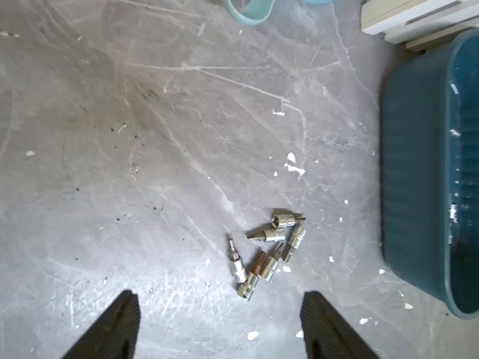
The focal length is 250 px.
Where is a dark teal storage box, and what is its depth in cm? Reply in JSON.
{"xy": [457, 97], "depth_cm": 31.2}
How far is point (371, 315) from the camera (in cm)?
27.7
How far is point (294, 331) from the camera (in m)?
0.235
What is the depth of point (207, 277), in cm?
19.9
